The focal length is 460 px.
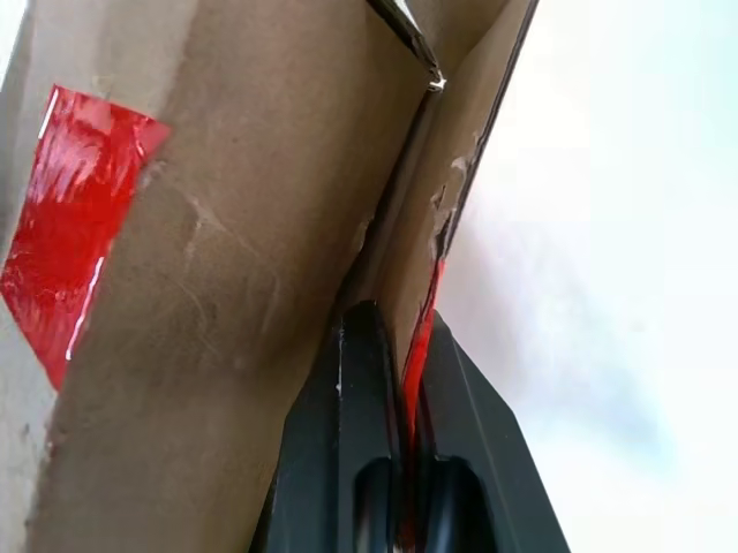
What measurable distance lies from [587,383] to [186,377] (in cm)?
9.0

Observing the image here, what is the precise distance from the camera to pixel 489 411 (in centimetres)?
6.4

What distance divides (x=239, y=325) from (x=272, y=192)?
23 mm

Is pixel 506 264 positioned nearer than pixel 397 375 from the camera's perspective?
No

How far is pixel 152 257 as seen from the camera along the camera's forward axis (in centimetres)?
6.3

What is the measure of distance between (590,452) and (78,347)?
4.21 inches

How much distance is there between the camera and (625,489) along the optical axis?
4.01 inches

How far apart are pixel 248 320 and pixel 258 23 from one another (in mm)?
46

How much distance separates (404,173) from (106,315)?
0.199ft

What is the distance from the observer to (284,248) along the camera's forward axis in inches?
3.08

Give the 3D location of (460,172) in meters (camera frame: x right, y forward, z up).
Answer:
(0.014, 0.063, 0.014)

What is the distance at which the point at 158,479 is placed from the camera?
0.241 ft

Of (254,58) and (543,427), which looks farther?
(543,427)

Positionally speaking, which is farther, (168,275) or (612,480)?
(612,480)

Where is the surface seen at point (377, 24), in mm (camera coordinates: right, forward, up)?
(3, 80, 45)

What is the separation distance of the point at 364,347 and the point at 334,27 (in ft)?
0.170

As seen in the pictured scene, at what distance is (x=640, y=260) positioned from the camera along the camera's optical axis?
0.106 m

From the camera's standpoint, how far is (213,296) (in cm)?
7.1

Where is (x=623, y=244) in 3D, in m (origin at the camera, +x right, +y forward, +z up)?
(0.062, 0.108, 0.007)

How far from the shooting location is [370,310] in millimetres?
79

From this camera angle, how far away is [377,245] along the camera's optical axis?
9.5 centimetres
